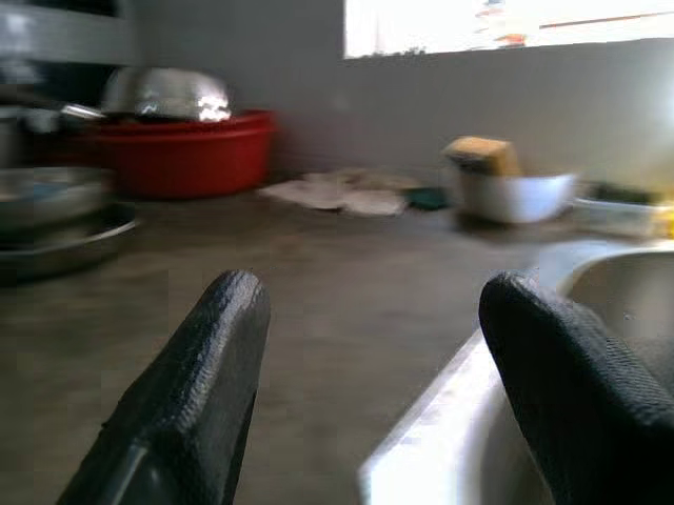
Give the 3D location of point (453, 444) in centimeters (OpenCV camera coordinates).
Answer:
(4.8, 8.2, 17.6)

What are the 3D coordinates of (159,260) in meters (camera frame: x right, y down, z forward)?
(-0.161, 0.012, 0.387)

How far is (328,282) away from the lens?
0.338 metres

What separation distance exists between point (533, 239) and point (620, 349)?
1.289ft

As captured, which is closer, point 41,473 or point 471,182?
point 41,473

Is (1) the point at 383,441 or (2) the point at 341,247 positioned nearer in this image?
(1) the point at 383,441

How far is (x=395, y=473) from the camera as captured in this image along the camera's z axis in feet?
0.535

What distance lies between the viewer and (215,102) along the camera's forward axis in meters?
0.623

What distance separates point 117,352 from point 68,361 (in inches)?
0.97

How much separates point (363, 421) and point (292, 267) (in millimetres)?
192

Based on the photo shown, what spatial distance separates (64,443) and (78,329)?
109 millimetres

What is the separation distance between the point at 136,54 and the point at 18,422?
102.1 centimetres

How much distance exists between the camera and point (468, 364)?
0.230 metres

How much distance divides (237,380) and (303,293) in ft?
0.808

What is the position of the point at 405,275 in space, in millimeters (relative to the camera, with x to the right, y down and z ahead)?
(56, 23, 350)

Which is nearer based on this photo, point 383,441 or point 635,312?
point 383,441

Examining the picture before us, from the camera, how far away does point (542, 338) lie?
77 millimetres

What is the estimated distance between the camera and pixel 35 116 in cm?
62.1

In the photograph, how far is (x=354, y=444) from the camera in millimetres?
179

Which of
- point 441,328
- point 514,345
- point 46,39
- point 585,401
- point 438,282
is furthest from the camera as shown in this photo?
point 46,39

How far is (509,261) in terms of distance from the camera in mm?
370

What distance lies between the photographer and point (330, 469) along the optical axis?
167mm

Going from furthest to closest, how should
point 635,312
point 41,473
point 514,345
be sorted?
1. point 635,312
2. point 41,473
3. point 514,345
